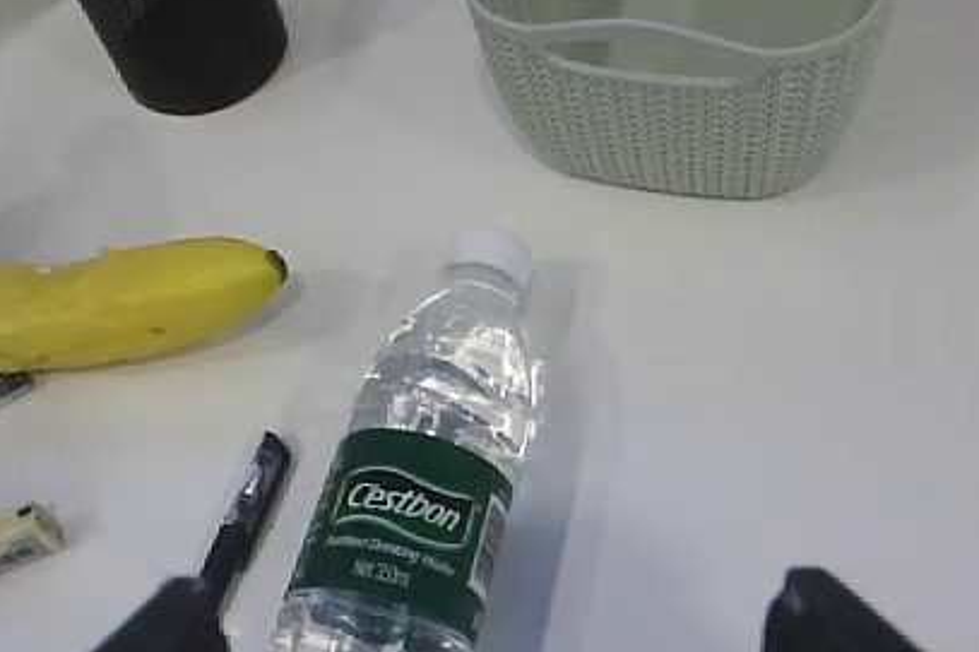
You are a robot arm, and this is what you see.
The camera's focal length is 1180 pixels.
Please state the horizontal and vertical adjustment that aligns the gripper's axis with the bottle at x=374, y=650. (in cm)
Answer:
left by 2.9 centimetres; down by 14.1 centimetres
Test item: indicate whether the banana at x=133, y=301 is located left or right of the gripper.
Answer:
left
How far must the end effector move forward until its tips are level with the bottle at x=374, y=650? (in cm)
Answer:
approximately 17.2 centimetres
